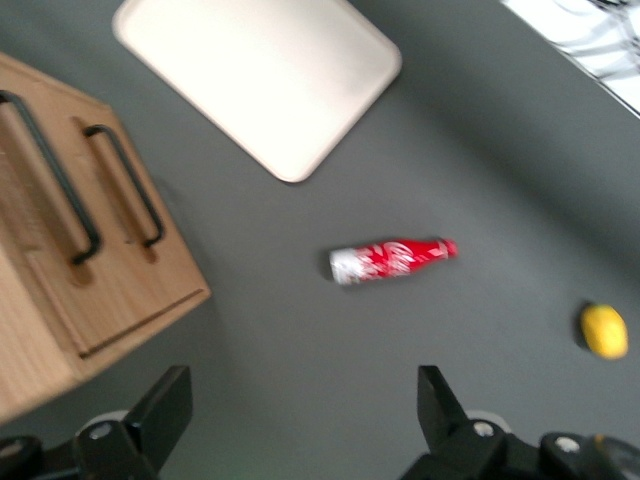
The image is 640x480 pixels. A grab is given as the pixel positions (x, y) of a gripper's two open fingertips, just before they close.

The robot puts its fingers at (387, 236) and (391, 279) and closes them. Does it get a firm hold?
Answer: Yes

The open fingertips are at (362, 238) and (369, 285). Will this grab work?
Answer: Yes

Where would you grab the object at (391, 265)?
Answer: [[390, 234], [398, 278]]

